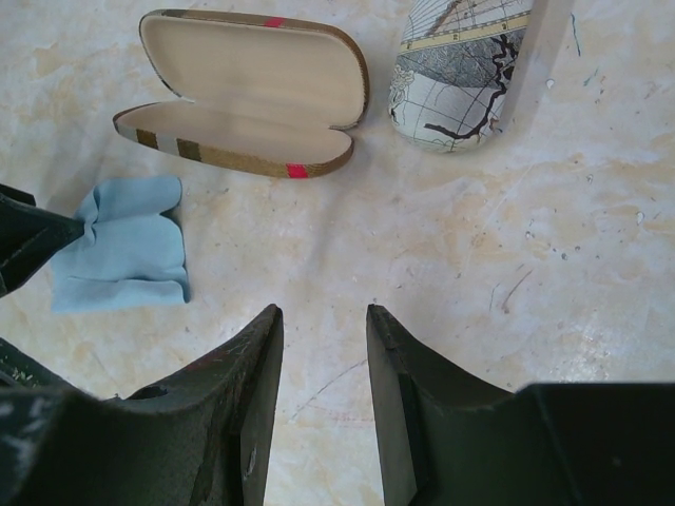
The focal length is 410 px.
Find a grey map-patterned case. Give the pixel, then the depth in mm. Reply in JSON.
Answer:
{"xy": [459, 67], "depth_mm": 203}

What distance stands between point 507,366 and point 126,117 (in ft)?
0.90

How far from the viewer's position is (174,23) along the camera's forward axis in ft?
0.81

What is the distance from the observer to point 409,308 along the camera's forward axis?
0.24m

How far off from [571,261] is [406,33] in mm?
147

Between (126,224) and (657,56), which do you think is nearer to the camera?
(657,56)

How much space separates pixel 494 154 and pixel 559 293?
0.08m

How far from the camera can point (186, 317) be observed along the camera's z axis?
29.3cm

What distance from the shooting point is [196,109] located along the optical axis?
298mm

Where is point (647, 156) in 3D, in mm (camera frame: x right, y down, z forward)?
(156, -50, 205)

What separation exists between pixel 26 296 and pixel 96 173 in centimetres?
12.6

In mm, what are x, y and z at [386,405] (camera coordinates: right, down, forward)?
(12, 36, 99)

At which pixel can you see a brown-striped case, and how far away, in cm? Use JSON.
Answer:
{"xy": [253, 94], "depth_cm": 28.4}

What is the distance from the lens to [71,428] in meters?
0.03

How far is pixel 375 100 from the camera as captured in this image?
256 millimetres

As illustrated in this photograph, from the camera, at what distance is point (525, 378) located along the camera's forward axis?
21.8cm

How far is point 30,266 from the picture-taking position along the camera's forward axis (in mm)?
289

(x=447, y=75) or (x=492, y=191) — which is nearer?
(x=447, y=75)

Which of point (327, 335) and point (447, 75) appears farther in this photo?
point (327, 335)
